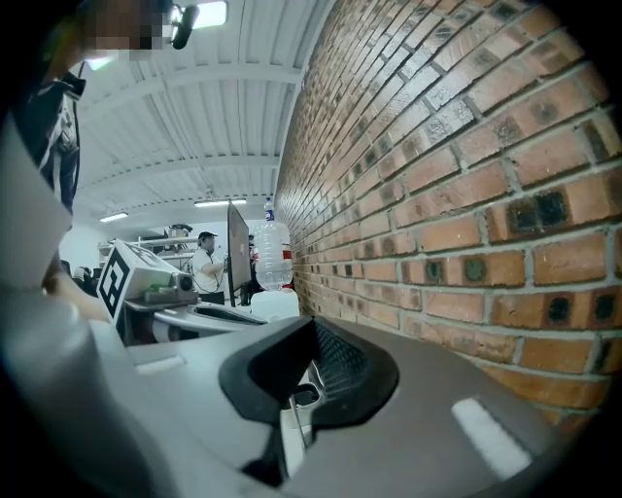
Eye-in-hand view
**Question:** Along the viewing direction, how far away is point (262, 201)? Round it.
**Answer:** Close to 3.80 meters.

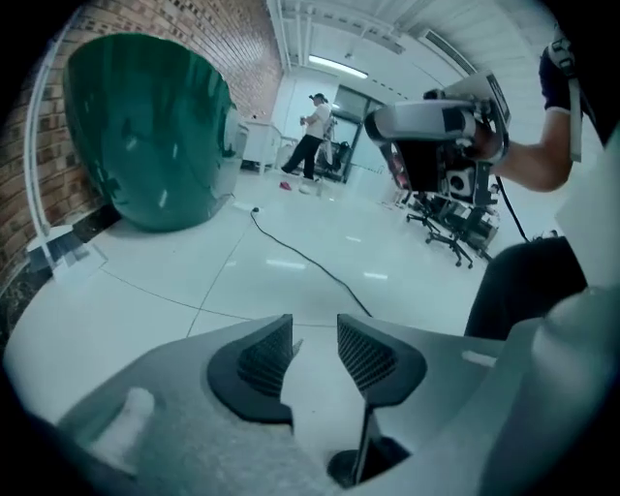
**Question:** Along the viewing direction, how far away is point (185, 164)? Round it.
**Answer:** Close to 0.36 meters.

